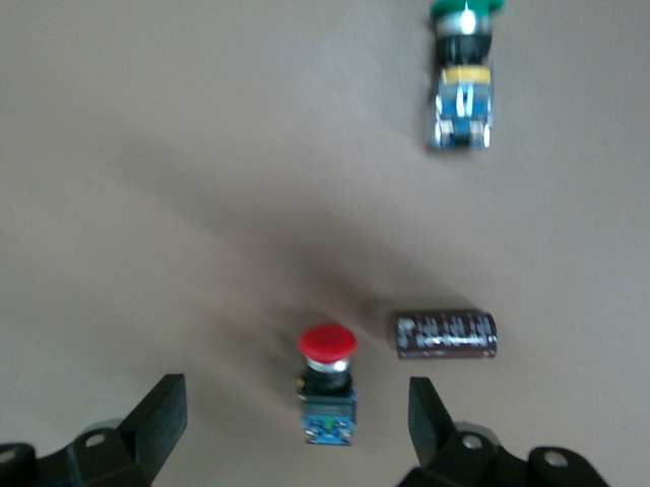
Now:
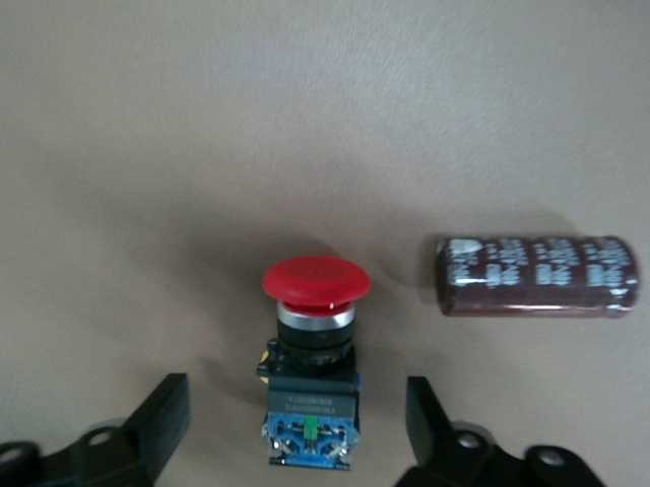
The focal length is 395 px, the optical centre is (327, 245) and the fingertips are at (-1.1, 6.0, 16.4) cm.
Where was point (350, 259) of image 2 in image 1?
[346, 325]
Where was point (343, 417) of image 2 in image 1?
[346, 416]
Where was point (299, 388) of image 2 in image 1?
[320, 401]
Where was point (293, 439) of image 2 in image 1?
[318, 429]
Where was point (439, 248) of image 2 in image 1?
[394, 321]
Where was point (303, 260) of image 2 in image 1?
[319, 330]
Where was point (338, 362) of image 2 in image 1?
[342, 387]
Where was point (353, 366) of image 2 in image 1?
[350, 388]
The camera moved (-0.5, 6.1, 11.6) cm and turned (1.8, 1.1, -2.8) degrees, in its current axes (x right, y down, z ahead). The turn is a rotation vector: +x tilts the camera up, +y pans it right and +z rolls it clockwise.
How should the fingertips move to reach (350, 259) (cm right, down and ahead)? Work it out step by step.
Match in image 1: (346, 325)
Lens distortion: small
Corrected for the turn = (346, 325) rotated by (-1.8, -1.1, 2.8) degrees = (334, 339)
Disparity in y = 339 - 259 = 80 px
Pixels from centre = 339 - 245 = 94 px
Depth = (focal length * move down - pixels from centre * move ahead) / disparity = (395 * 6.1 - 94 * 11.6) / 80 = (2409.5 - 1090.4) / 80 = 1319.1 / 80 = 16.5 cm
Right of the camera = (x - centre x) * depth / focal length = (350 - 327) * 16.5 / 395 = 1.0 cm
Down from the camera = (y - centre y) * depth / focal length = (259 - 245) * 16.5 / 395 = 0.6 cm
From the fingertips = (right, down, depth) - fingertips = (1.0, 0.6, 16.5) - (-1.1, 6.0, 16.4) = (2.1, -5.4, 0.1) cm
Between the fingers? no
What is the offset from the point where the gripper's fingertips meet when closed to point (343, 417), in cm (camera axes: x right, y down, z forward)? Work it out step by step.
Match in image 1: (346, 416)
Lens distortion: small, but the shift is too small to rely on once the turn is undone
Estimated depth ~ 14.4 cm
Right of the camera = (x - centre x) * depth / focal length = (343 - 327) * 14.4 / 395 = 0.6 cm
Down from the camera = (y - centre y) * depth / focal length = (417 - 245) * 14.4 / 395 = 6.3 cm
From the fingertips = (right, down, depth) - fingertips = (0.6, 6.3, 14.4) - (-1.1, 6.0, 16.4) = (1.7, 0.3, -2.0) cm
Between the fingers? yes
